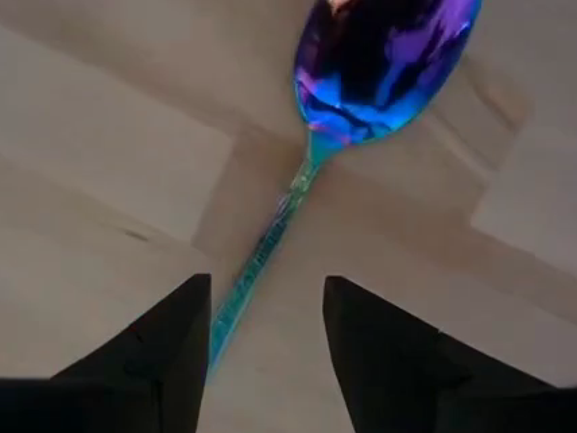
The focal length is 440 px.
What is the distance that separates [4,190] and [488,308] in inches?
6.73

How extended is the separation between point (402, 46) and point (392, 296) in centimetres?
7.7

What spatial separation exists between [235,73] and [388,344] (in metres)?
0.10

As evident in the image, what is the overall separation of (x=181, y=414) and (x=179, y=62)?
11.1 centimetres

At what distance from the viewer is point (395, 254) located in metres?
0.15

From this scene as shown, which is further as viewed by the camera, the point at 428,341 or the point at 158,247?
the point at 158,247

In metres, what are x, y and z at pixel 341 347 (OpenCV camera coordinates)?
(0.011, 0.028, 0.094)

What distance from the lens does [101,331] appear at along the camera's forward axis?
15.2cm

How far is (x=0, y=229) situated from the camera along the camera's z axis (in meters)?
0.15

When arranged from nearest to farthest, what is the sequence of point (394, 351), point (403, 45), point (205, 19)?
point (394, 351) < point (403, 45) < point (205, 19)

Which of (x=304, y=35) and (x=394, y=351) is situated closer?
(x=394, y=351)

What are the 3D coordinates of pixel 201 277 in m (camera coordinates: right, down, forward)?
(-0.021, 0.014, 0.101)

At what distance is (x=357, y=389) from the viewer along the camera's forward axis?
3.40 inches

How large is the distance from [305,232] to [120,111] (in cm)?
7.5

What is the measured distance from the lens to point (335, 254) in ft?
0.48

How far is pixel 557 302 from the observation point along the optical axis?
0.15 metres

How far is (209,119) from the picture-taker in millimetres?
142

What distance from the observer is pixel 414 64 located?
0.390ft

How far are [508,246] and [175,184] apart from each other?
0.358 feet

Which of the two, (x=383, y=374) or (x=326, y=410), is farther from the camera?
(x=326, y=410)

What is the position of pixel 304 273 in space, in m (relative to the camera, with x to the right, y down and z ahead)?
(0.005, 0.019, 0.148)

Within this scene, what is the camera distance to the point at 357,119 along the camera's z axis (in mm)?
124

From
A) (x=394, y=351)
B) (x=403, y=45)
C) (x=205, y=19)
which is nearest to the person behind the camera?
(x=394, y=351)
